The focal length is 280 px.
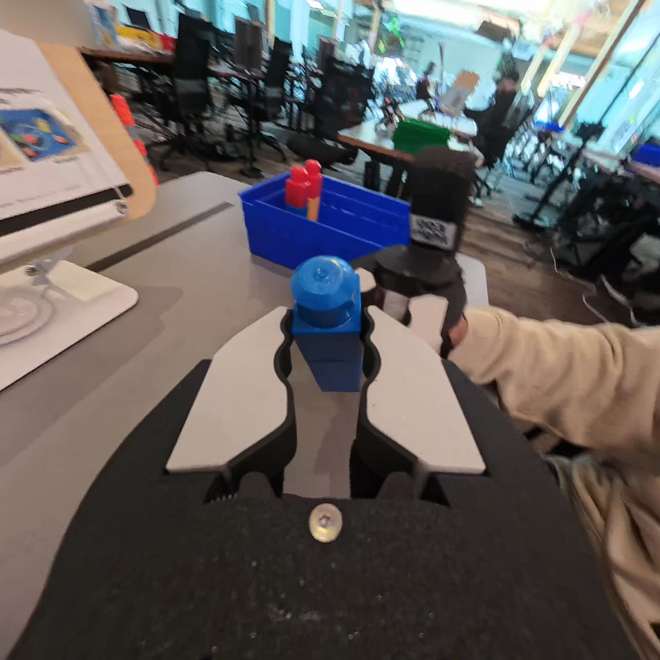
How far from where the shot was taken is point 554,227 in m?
3.16

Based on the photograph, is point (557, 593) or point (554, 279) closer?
point (557, 593)

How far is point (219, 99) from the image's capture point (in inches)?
185.13

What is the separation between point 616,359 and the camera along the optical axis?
14.36 inches

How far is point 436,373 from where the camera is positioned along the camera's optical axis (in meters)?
0.09

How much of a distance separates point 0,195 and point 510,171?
6.54m

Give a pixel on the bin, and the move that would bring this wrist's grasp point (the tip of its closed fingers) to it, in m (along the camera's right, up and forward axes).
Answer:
[282, 235], offset (-0.075, 0.142, 0.302)

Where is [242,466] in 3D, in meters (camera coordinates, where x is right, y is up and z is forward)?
(-0.020, -0.031, 0.063)

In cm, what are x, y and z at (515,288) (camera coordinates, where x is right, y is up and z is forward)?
(142.0, 31.5, 212.1)

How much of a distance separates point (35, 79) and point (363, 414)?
0.40 meters

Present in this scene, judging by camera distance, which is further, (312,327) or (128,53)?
(128,53)

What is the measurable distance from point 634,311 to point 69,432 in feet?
10.69

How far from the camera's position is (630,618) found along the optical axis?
11.48 inches

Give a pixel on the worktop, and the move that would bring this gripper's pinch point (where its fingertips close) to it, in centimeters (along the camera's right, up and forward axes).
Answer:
[161, 321], offset (-21.6, 0.1, 21.2)

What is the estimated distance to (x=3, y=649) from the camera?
16.0 cm

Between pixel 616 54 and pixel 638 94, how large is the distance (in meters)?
0.82

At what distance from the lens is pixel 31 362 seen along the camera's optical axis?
0.28 meters

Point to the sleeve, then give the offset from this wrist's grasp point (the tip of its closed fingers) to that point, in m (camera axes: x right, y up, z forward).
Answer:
(553, 364), offset (0.297, -0.055, 0.223)

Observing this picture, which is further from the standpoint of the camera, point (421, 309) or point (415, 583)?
point (421, 309)

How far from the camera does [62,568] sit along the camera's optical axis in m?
0.05
